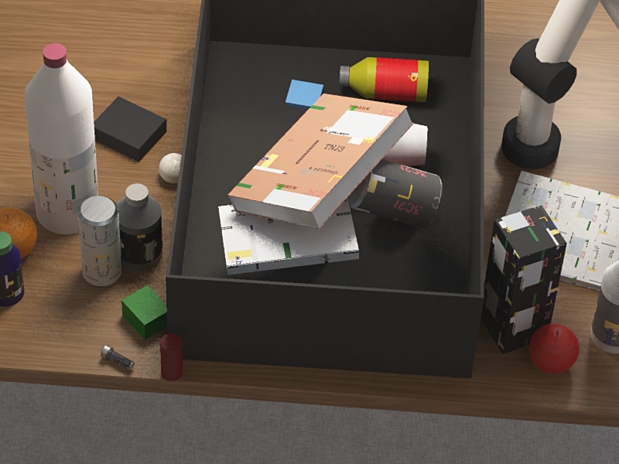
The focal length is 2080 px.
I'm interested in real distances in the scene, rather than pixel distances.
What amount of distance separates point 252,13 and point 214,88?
126 millimetres

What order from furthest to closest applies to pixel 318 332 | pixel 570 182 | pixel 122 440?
pixel 122 440
pixel 570 182
pixel 318 332

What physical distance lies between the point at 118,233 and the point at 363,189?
1.082 feet

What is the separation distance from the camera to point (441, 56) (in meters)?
3.114

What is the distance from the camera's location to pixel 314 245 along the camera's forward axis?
2.707m

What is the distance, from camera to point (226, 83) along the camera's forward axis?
3.062 metres

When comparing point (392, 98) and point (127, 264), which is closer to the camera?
point (127, 264)

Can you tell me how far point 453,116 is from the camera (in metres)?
3.034

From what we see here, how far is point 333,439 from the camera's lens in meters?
3.506

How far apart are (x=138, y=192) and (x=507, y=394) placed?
0.554 meters

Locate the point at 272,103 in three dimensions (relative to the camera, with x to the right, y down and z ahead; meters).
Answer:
(-0.054, -0.189, 3.038)

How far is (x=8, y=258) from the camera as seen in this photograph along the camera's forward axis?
8.925ft

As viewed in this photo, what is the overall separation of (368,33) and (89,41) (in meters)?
0.419

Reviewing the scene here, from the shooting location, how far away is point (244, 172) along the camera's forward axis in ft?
9.674

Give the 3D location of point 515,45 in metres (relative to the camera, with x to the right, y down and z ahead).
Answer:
(0.312, -0.283, 3.139)

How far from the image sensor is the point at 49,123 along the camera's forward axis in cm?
269.8
